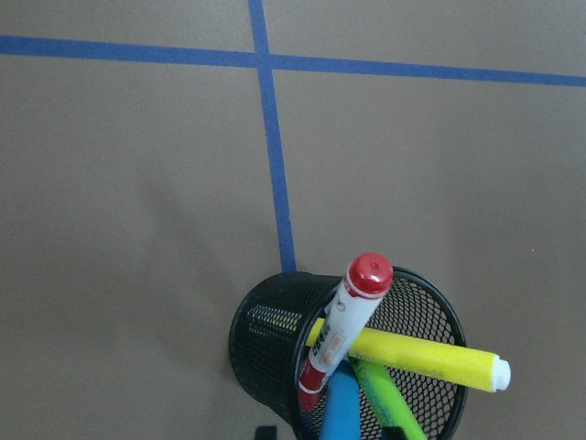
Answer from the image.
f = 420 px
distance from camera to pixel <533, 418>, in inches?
That's 13.4 inches.
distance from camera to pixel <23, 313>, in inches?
That's 8.1 inches.
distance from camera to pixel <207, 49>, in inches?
That's 10.2 inches.
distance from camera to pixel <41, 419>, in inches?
That's 8.1 inches.
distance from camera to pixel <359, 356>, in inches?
That's 7.7 inches.
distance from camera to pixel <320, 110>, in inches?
That's 11.3 inches.
